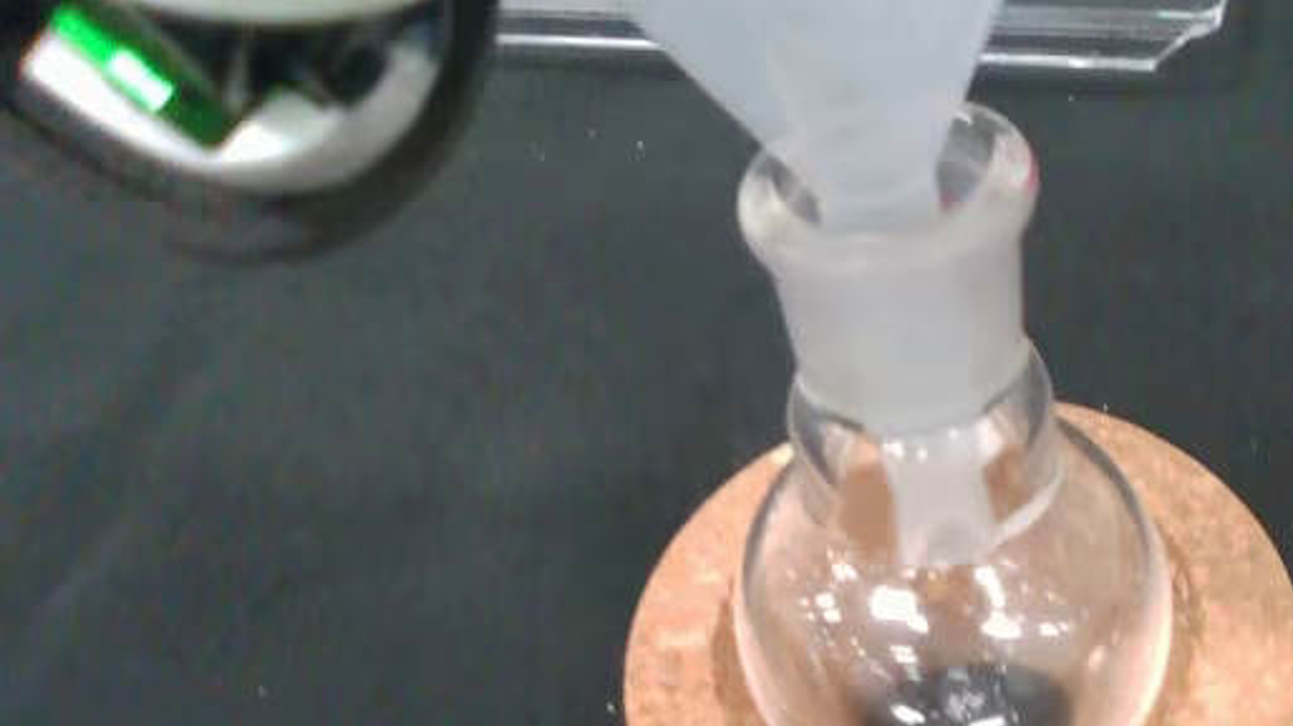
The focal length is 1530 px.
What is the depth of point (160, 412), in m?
0.270
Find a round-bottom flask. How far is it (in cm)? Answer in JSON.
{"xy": [961, 684], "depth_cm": 15.8}
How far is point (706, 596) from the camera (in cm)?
18.4
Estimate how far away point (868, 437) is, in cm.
14.6
